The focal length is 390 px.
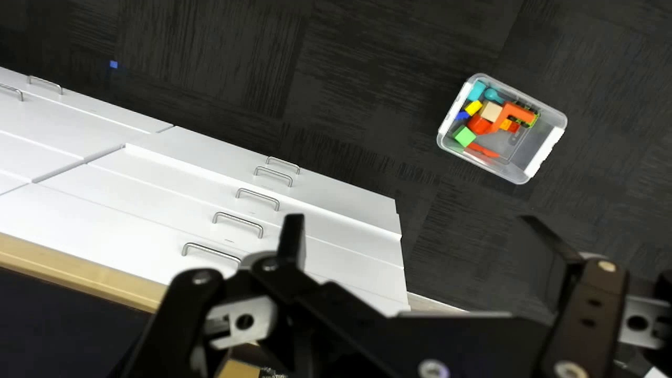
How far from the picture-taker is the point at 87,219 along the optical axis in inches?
27.72

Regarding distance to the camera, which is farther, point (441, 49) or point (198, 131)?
point (198, 131)

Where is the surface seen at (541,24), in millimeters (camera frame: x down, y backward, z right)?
(-523, -1220, 642)

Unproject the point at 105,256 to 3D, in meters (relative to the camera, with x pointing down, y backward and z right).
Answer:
(0.110, -0.631, -0.382)

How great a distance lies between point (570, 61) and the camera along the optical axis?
1.255m

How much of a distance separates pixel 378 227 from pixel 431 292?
2.204ft

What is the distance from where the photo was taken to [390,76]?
1.310 metres

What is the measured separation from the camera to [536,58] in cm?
126.0

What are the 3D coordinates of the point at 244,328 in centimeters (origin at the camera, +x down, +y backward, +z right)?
(4.1, -11.4, -2.8)

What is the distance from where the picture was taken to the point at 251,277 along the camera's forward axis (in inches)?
4.43

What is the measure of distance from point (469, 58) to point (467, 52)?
0.018m

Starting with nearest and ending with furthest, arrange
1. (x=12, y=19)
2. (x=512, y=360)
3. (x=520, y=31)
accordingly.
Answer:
(x=512, y=360), (x=520, y=31), (x=12, y=19)

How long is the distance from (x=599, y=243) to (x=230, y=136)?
145.2cm

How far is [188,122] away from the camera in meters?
1.424

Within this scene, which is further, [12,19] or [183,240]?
[12,19]

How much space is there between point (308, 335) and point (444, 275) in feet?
5.142

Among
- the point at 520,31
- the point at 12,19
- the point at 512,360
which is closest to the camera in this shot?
the point at 512,360

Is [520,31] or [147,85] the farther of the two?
[147,85]

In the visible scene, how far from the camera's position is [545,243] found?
0.136 m

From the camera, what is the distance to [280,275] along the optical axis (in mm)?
110

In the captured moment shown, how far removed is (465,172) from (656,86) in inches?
25.75

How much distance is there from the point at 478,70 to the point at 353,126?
45.7 centimetres

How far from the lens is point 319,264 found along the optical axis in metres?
0.814
